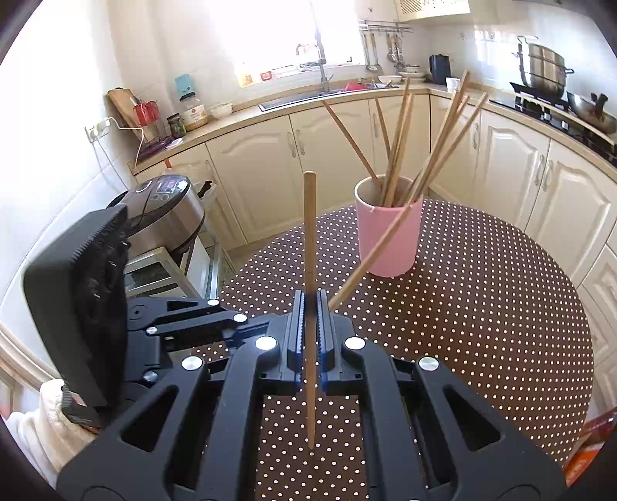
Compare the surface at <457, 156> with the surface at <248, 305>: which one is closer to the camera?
the surface at <248, 305>
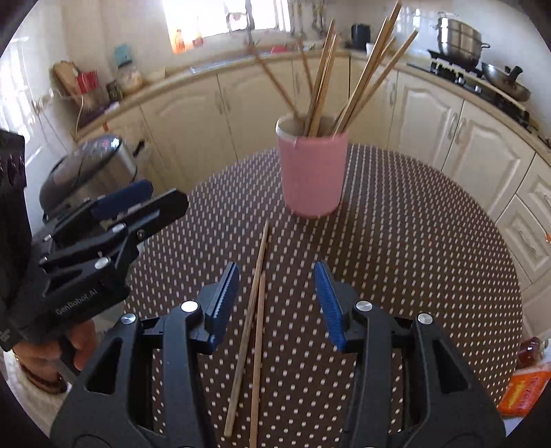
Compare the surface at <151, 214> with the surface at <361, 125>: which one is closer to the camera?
the surface at <151, 214>
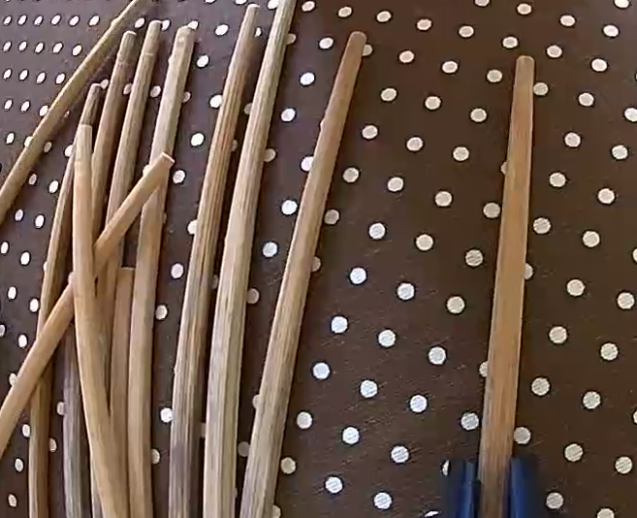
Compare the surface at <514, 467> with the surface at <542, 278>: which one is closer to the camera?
the surface at <514, 467>
